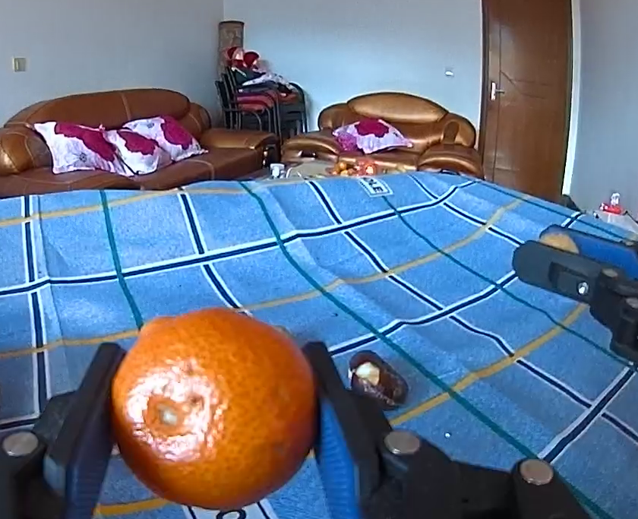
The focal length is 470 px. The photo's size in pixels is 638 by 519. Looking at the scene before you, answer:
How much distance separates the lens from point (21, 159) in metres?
2.041

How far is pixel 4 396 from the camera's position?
22.7 cm

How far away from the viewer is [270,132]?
3686mm

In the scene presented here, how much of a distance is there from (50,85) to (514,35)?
3.864 m

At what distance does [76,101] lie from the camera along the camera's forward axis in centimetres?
252.3

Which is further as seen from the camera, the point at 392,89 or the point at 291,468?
the point at 392,89

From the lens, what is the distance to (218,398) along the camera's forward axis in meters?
0.085

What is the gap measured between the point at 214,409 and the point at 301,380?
21mm

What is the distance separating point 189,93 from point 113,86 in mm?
974

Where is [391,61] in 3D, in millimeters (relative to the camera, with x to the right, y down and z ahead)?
(737, -1789, 3985)

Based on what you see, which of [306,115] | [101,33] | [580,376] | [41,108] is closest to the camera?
[580,376]

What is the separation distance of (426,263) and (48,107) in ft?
8.873

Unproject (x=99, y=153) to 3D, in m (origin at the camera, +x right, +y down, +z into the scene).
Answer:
(-1.149, -0.569, 2.220)

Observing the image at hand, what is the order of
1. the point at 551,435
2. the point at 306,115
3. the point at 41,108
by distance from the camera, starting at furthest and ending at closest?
the point at 306,115 > the point at 41,108 > the point at 551,435

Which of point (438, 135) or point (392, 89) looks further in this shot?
point (392, 89)

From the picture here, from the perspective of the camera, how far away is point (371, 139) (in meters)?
3.379

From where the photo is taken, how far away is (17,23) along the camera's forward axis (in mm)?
2125

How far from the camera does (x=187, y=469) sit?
0.263 feet

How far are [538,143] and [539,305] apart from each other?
414.5cm

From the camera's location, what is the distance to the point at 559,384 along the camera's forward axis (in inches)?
11.32

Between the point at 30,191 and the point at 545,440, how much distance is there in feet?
7.525

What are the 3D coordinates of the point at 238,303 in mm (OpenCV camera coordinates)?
(-65, 36, 369)

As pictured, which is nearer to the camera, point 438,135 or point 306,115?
point 438,135
